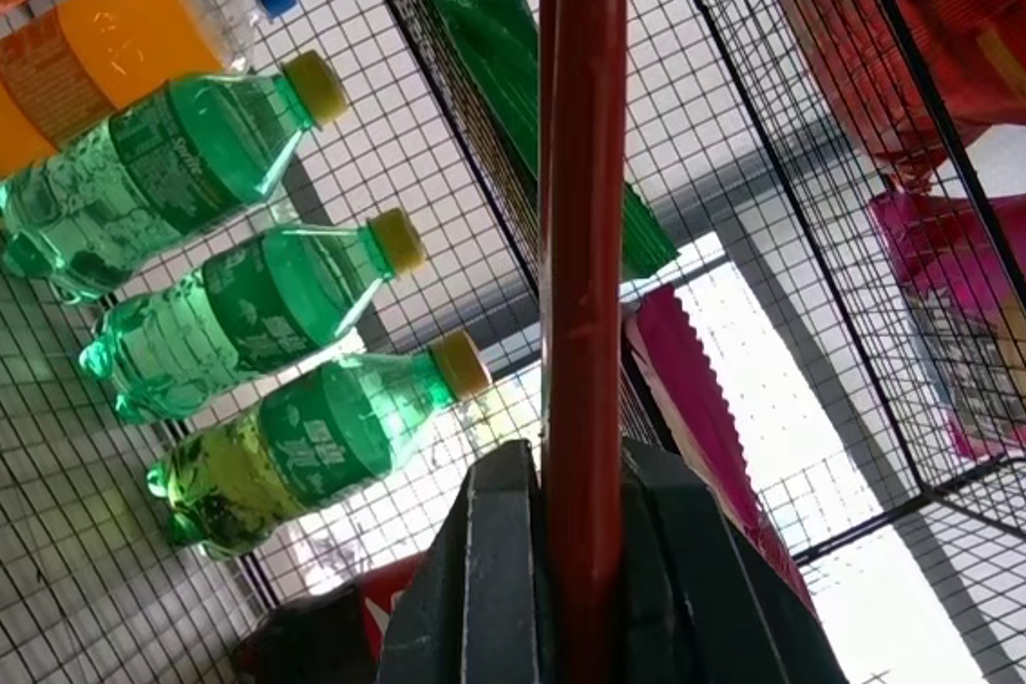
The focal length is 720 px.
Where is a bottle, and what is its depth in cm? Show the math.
Pixel: (272, 301)
Edge pixels: (111, 380), (415, 232)
Span in the image = √((415 - 111)² + (380 - 232)²) = 338 px
Physical span ≈ 14.6 cm
Distance = focal length × physical span / span in the image = 720 × 14.6 / 338 = 31.1 cm
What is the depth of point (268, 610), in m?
0.336
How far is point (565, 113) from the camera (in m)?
0.065
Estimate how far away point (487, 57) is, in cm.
16.4
